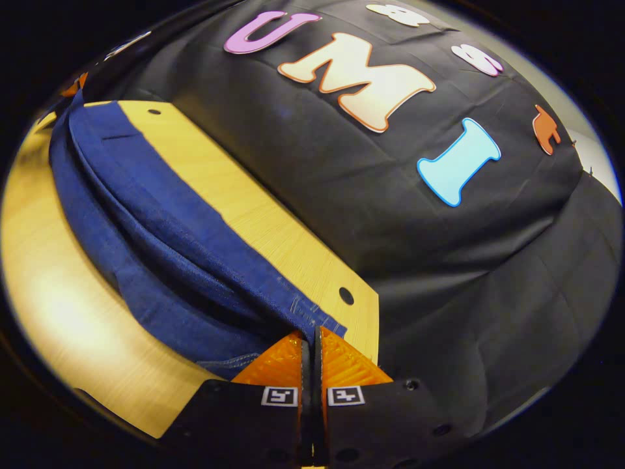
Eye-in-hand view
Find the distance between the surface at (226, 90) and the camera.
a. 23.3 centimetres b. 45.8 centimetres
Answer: b. 45.8 centimetres
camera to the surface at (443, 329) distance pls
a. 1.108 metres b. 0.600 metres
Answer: b. 0.600 metres
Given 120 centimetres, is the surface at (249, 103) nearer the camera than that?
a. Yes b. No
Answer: a. Yes
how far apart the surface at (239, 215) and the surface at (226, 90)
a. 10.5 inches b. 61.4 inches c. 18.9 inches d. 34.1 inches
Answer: c. 18.9 inches
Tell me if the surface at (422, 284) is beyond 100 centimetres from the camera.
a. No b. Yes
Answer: a. No
